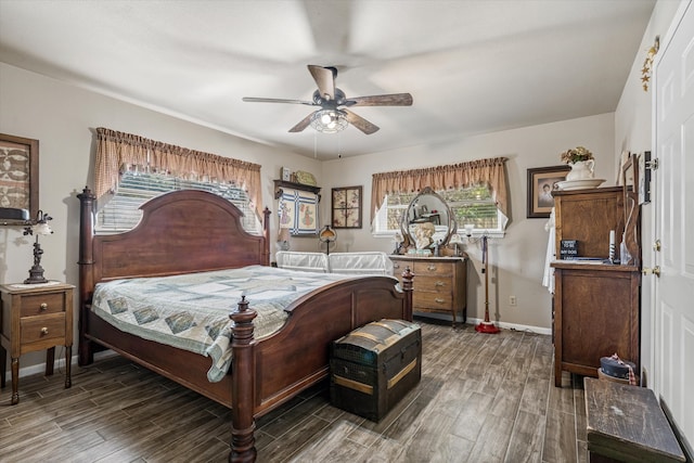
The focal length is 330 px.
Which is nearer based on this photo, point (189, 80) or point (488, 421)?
point (488, 421)

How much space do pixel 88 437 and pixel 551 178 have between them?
5.01 m

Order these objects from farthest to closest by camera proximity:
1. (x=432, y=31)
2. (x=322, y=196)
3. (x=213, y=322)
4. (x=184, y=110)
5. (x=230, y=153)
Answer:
(x=322, y=196)
(x=230, y=153)
(x=184, y=110)
(x=432, y=31)
(x=213, y=322)

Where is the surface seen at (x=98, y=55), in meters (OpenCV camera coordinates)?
(-1.97, -1.39, 2.62)

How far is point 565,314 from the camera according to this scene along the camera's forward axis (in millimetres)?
2576

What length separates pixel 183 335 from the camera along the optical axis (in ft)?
6.68

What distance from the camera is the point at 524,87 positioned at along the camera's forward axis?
3168mm

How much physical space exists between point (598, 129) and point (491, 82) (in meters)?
1.78

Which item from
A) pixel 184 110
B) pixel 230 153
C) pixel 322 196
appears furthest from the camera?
pixel 322 196

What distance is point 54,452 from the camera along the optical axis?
185cm

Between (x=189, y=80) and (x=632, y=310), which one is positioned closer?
(x=632, y=310)

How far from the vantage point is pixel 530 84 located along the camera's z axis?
310 cm

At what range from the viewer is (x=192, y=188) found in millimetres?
4133

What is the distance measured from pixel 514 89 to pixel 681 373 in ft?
8.72

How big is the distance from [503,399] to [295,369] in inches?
61.6

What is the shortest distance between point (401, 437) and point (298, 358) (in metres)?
0.78

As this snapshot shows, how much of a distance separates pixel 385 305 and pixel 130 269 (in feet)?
8.50

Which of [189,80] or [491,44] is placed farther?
[189,80]

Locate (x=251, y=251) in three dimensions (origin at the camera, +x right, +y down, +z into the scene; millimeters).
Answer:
(-1330, 270, 4578)

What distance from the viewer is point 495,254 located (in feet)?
14.8

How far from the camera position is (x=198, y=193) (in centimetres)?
399

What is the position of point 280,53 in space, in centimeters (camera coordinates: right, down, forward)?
(-52, -138, 257)

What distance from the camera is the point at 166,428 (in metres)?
2.08
